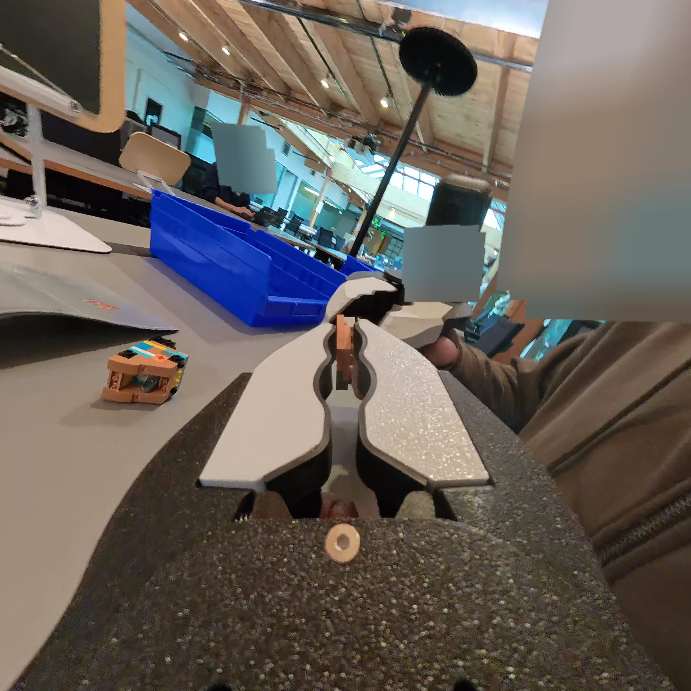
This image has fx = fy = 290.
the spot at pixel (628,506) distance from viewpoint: 15.3 centimetres
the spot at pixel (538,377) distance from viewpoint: 35.4 centimetres
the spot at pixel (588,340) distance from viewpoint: 29.9 centimetres
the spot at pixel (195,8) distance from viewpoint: 450.8 centimetres
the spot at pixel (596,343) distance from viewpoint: 28.0 centimetres
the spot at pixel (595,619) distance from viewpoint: 4.5 centimetres
